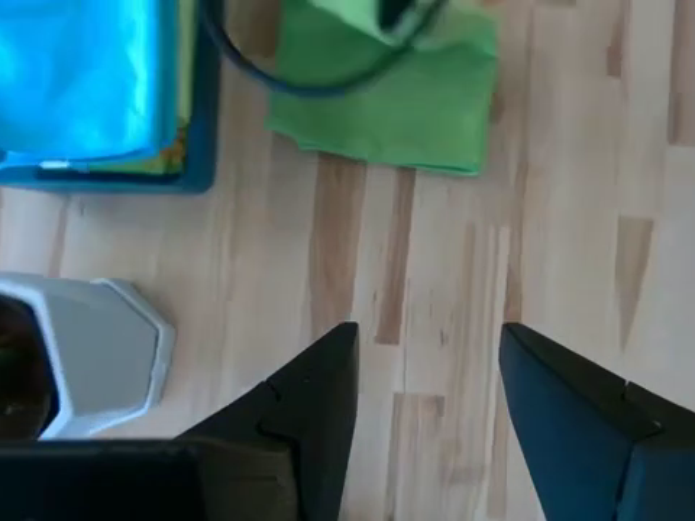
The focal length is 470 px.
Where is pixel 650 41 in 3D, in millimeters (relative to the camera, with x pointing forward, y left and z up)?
(397, -274, 199)

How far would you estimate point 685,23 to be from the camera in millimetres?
394

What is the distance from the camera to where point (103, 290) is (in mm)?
395

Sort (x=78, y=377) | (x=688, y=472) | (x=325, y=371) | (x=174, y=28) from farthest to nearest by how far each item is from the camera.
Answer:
1. (x=174, y=28)
2. (x=78, y=377)
3. (x=325, y=371)
4. (x=688, y=472)

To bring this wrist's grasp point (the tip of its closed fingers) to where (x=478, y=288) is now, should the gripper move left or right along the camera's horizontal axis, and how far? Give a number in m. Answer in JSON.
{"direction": "right", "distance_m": 0.094}

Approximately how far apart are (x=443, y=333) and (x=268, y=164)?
0.713 feet

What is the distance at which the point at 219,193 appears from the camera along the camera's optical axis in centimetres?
43.5

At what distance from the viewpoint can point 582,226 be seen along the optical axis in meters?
0.39

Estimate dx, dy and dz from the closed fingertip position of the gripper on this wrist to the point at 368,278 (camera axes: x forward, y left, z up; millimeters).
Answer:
(306, 2, 4)

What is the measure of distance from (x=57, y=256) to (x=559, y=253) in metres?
0.45

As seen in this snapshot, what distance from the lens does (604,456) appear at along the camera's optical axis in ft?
0.20

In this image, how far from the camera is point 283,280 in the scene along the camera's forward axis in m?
0.42

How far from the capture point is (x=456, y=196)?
0.41 metres

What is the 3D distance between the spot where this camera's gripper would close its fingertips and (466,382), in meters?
0.31

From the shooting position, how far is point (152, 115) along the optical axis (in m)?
0.34

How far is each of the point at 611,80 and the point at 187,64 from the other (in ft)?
1.18

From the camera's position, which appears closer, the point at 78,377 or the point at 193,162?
the point at 78,377

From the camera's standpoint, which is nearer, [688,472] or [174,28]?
[688,472]

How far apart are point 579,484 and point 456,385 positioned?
0.34 metres

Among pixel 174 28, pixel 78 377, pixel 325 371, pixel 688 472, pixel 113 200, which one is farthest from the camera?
pixel 113 200

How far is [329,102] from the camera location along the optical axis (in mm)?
428

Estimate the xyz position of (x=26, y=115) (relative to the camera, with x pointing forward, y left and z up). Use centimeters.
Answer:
(36.7, 23.4, 10.7)

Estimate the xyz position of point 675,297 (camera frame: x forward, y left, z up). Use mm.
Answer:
(380, -286, -32)

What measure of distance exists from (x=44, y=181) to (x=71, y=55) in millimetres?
108

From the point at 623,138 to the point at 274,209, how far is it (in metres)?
0.32

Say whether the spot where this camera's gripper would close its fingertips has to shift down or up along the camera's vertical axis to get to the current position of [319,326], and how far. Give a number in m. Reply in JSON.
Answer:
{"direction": "down", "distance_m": 0.038}
